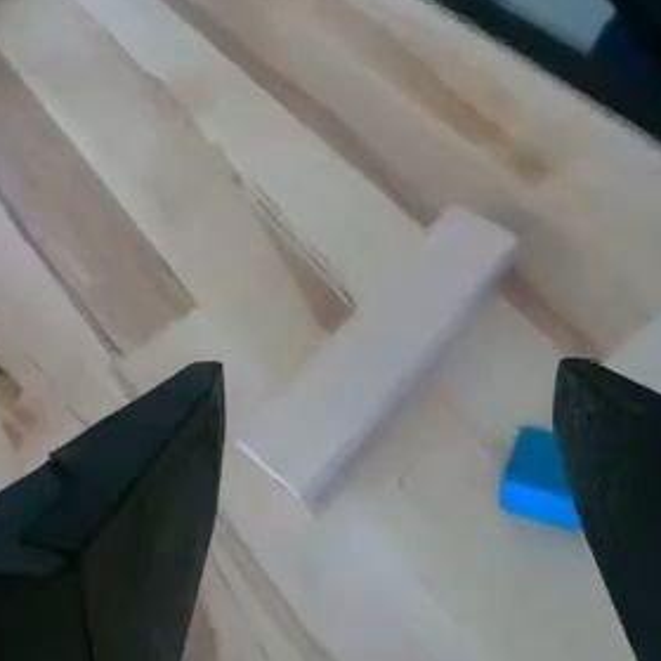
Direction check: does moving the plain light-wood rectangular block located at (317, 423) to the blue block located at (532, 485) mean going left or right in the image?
Right
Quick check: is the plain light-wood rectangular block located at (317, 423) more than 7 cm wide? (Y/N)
N
